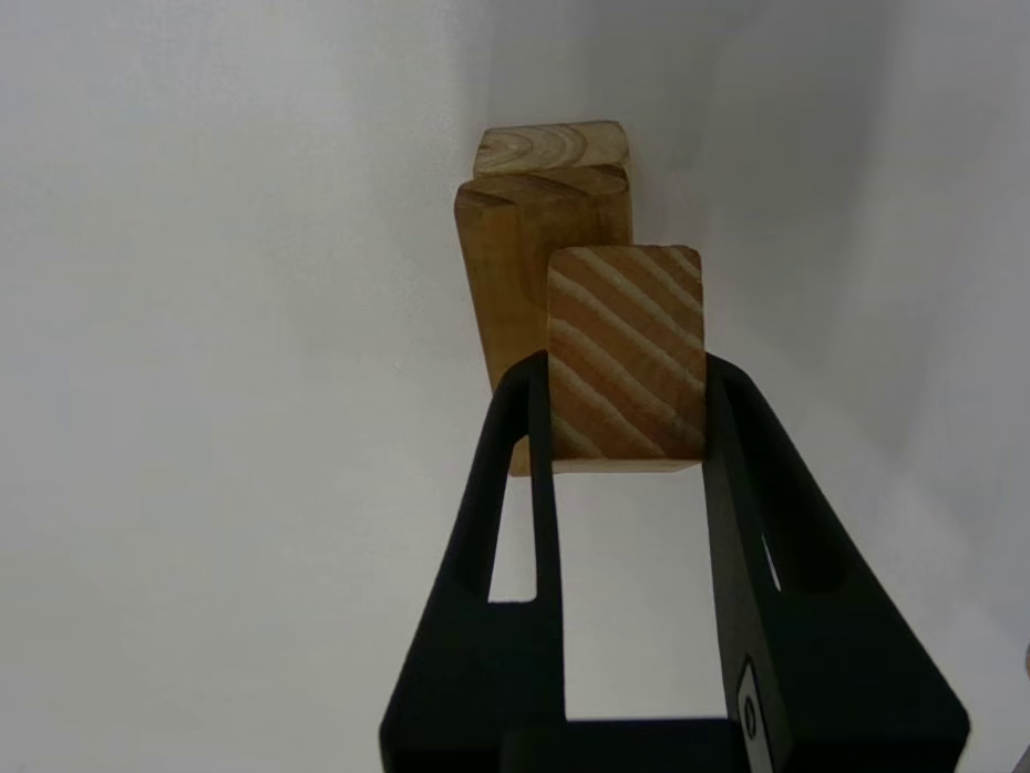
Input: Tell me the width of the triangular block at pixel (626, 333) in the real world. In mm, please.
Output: About 24 millimeters, judging by the image.
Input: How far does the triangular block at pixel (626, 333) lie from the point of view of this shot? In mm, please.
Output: Its depth is about 109 millimeters.
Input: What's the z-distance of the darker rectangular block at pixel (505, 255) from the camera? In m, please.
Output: The depth is 0.115 meters.
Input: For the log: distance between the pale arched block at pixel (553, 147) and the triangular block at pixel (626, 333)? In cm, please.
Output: 4.6 centimeters or so.
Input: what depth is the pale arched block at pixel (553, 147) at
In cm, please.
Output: Estimated at 13.3 centimeters.
